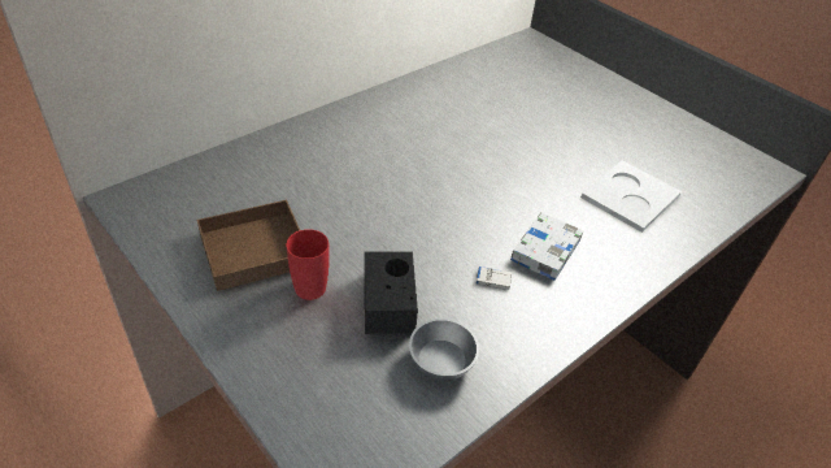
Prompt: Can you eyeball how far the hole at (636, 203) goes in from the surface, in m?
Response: 0.005

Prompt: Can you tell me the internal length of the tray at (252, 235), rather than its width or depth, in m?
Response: 0.147

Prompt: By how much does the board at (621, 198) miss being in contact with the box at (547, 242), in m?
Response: 0.101

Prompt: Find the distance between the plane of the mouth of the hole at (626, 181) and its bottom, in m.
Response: 0.009

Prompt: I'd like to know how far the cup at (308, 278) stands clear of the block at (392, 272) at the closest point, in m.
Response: 0.054

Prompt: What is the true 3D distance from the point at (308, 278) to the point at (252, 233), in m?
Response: 0.191

